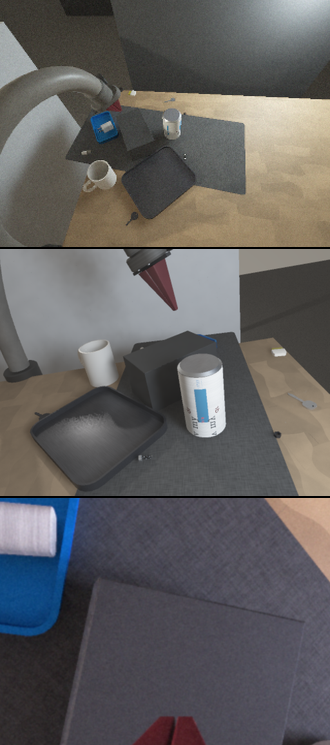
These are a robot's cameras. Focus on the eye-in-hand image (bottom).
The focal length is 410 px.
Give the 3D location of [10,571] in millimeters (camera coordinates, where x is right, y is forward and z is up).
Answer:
(-87, 239, 28)

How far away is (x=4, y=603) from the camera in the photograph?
240 millimetres

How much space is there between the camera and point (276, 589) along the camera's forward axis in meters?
0.275

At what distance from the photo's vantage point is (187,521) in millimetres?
260

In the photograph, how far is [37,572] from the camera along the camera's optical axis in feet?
0.795

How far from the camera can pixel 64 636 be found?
0.820 feet

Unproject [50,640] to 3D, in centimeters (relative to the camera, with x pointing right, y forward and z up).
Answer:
(-6.7, 24.9, -1.1)

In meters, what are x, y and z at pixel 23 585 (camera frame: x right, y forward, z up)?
(-0.080, 0.241, 0.021)

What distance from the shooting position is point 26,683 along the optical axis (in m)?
0.247

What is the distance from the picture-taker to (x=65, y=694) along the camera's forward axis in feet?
0.827

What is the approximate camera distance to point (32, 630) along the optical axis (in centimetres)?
22.8

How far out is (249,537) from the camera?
10.59 inches
